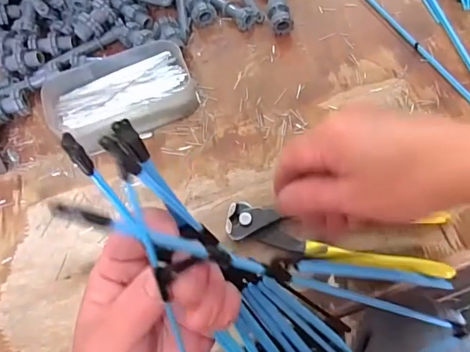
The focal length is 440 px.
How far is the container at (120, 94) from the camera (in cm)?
37.7
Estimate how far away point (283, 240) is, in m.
0.319
